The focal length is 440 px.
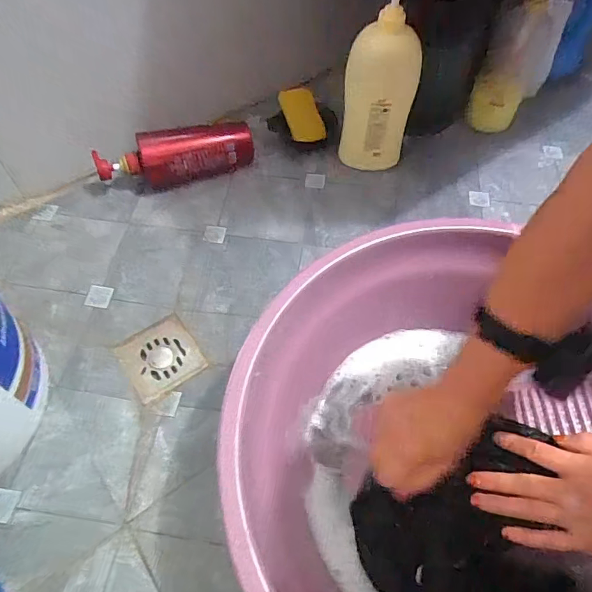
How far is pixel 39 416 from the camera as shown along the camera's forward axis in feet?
1.81

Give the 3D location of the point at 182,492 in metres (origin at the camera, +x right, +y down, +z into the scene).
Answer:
(-0.130, 0.226, 0.504)

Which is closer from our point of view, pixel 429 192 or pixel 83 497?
pixel 83 497

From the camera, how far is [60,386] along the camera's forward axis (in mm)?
582

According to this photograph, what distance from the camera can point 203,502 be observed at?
0.50 meters

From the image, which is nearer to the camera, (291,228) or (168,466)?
(168,466)

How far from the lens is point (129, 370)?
605mm

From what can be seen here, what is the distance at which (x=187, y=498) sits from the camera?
19.68 inches

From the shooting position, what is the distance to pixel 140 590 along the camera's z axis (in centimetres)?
45.4

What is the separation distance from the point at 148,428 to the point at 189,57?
66.0 cm

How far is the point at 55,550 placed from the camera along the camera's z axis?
1.561 feet

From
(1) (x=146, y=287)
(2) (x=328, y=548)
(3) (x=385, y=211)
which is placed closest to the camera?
(2) (x=328, y=548)

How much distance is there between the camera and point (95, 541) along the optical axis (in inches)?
18.84

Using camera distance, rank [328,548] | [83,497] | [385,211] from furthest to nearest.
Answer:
[385,211] → [83,497] → [328,548]

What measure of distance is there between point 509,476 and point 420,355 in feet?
0.60

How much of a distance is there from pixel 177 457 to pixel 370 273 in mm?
319

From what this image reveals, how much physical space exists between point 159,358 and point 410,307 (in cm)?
34.8

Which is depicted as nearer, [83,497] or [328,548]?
[328,548]

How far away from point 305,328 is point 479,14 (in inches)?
22.64

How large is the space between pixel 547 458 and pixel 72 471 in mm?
513

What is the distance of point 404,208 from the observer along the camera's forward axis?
0.76 meters

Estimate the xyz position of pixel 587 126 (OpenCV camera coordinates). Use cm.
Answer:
(58.4, -33.9, 89.4)

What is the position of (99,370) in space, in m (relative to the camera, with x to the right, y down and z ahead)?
(-0.268, 0.101, 0.601)
